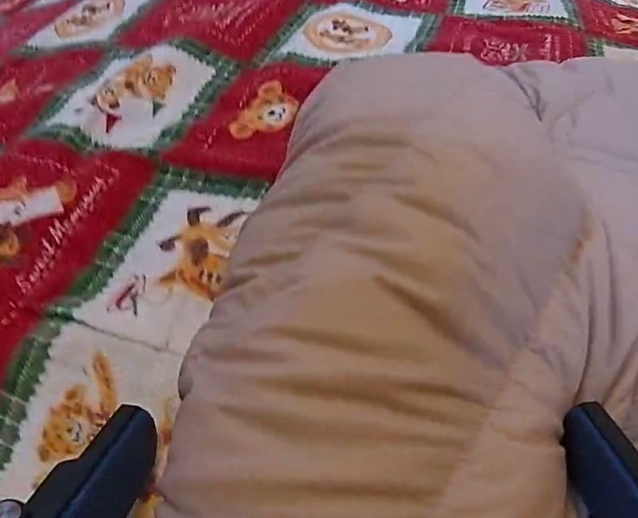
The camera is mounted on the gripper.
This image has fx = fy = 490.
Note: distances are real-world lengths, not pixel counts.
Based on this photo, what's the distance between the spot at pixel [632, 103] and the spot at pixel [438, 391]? 15.9cm
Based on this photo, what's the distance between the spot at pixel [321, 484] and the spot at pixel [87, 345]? 10.1cm
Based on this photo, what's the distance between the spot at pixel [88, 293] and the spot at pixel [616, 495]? 15.6cm
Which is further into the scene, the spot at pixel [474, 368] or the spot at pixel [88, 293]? the spot at pixel [88, 293]
